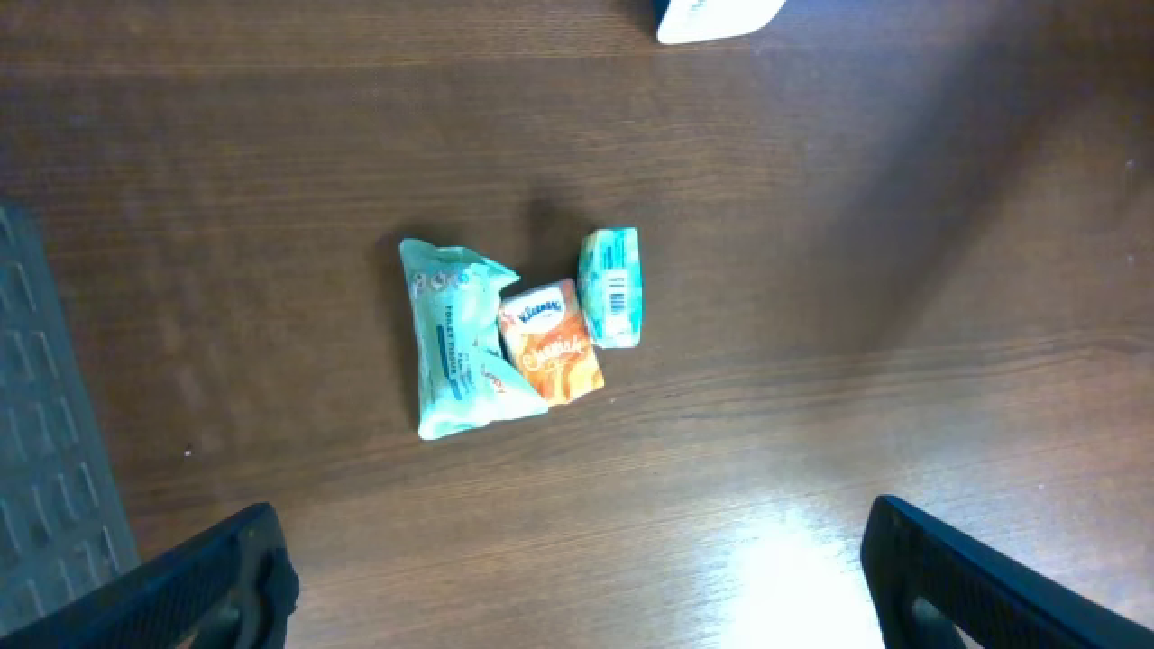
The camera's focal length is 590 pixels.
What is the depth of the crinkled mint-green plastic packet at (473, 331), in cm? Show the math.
True span ≈ 11.1 cm
Edge pixels: (465, 249), (483, 425)
Apparent span = √((483 − 465)² + (425 − 249)²) = 177 px
Depth = focal length × true span / apparent span = 590 × 11.1 / 177 = 37.0 cm
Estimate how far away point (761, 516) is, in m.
0.44
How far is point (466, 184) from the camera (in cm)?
39.2
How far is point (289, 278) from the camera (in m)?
0.37
